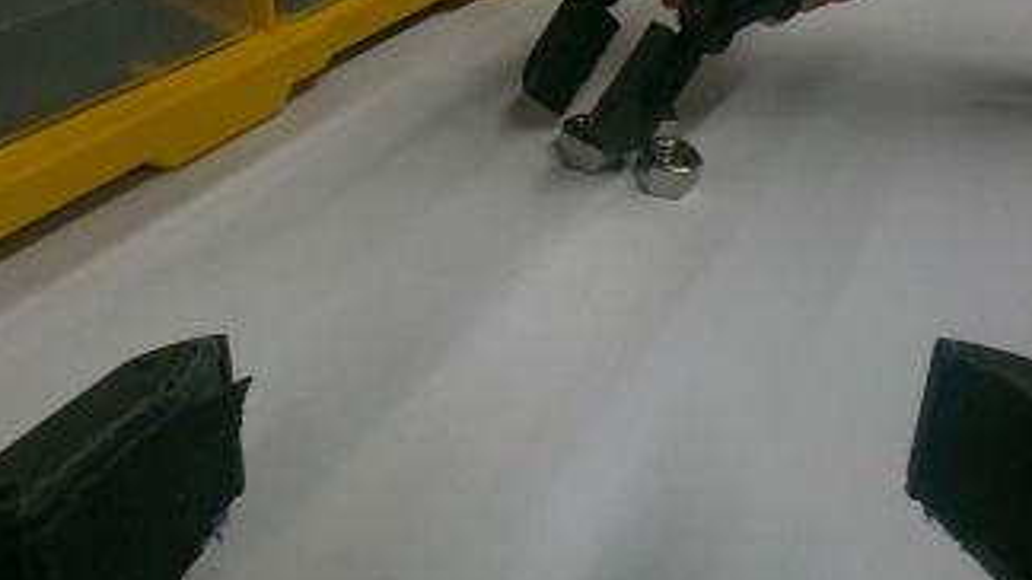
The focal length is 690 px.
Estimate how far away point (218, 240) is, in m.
0.218
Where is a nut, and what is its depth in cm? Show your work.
Location: (670, 164)
Opposite edges: (646, 146), (689, 189)
Span in the image = sqrt((689 - 646)**2 + (189 - 146)**2) = 61 px
Actual span ~ 2.2 cm
Depth = focal length * actual span / span in the image = 690 * 2.2 / 61 = 24.9 cm
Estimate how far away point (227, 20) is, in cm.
24.4
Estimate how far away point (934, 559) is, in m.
0.166
